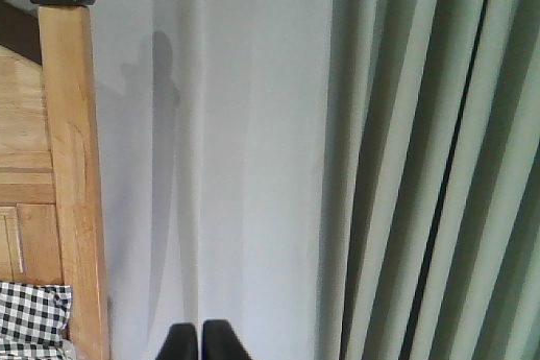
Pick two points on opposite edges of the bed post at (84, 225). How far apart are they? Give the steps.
Physical span ~ 6.9 cm
Endpoints: (59, 228), (102, 224)
Span in the image = sqrt((102 - 59)**2 + (228 - 224)**2) = 43 px
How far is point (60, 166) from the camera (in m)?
0.799
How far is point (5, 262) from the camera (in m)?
0.873
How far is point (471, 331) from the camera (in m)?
1.157
